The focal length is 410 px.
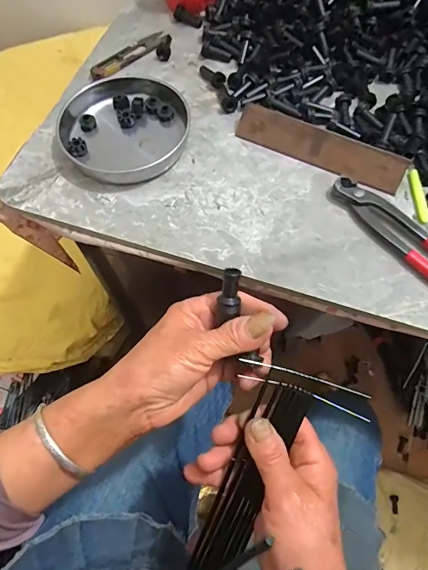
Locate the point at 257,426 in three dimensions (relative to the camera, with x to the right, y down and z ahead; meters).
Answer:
(0.030, 0.099, 0.286)

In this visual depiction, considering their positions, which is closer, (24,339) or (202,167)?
(202,167)

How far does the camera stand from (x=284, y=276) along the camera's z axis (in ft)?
1.27

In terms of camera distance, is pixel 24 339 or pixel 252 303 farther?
pixel 24 339

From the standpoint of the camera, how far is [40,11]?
144.8 centimetres

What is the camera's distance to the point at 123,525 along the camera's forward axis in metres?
0.44

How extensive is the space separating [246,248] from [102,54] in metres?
0.35

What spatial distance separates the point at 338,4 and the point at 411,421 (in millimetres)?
979

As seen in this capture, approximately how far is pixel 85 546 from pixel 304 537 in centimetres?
27.3

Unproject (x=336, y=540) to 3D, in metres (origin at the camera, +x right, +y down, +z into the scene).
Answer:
(0.076, 0.159, 0.254)

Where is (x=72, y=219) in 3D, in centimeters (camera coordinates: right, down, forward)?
(-14.6, -6.8, 42.2)

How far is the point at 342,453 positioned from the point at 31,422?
1.282 feet

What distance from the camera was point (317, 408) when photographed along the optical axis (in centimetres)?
57.2

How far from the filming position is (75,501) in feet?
1.46

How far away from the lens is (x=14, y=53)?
898 mm

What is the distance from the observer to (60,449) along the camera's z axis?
269mm

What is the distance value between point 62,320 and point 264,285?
62.5cm

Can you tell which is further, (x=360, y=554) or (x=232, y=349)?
(x=360, y=554)

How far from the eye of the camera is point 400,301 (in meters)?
0.37

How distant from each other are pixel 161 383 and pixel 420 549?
991 millimetres

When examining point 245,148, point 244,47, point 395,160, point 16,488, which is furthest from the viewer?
point 244,47

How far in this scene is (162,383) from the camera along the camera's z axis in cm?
26.9

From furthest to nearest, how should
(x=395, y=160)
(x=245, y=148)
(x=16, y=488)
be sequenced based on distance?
(x=245, y=148), (x=395, y=160), (x=16, y=488)
